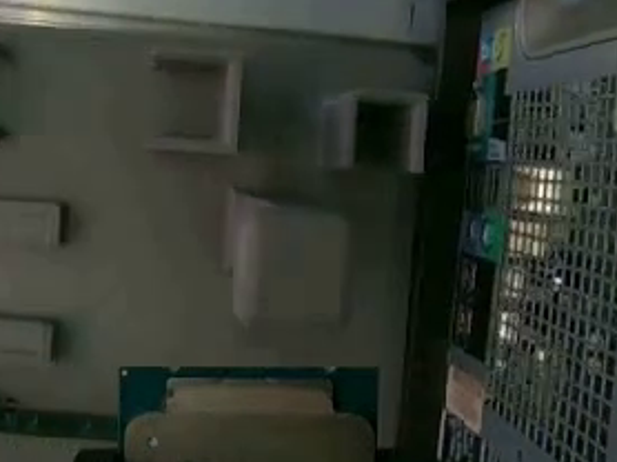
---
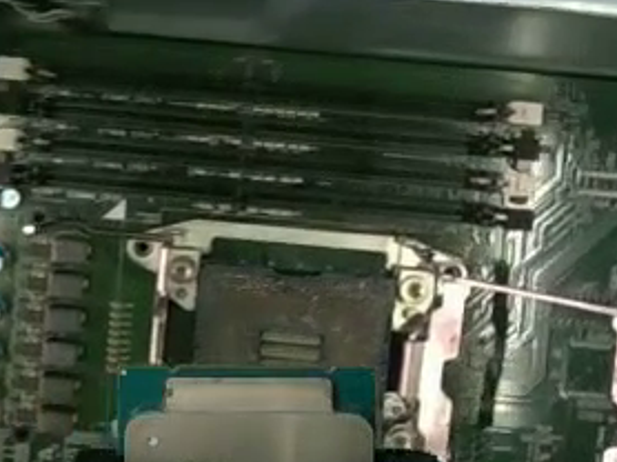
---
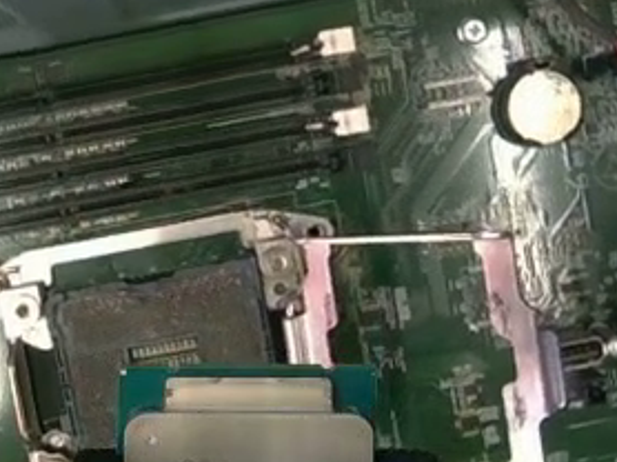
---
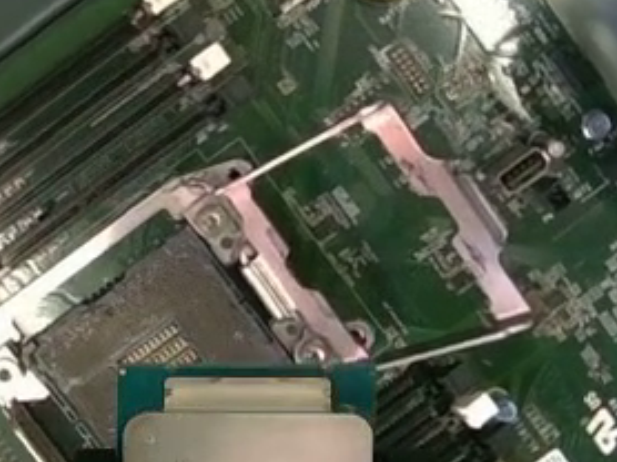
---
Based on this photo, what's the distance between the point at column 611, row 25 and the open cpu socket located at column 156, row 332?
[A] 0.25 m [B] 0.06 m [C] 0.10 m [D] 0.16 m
D
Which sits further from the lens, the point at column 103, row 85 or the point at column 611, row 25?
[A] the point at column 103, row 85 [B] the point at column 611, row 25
B
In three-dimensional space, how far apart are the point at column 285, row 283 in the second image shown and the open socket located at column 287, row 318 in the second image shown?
0.01 m
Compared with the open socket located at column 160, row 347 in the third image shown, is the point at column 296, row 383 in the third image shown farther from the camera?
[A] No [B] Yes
A
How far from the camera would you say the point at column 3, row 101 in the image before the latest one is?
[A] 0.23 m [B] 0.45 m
A
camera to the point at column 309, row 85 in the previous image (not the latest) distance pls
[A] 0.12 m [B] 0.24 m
B
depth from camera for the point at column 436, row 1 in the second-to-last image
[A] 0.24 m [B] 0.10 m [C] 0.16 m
A
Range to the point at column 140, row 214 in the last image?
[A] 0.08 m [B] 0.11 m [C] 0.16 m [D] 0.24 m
D
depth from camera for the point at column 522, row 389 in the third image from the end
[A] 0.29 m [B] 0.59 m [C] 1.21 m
A
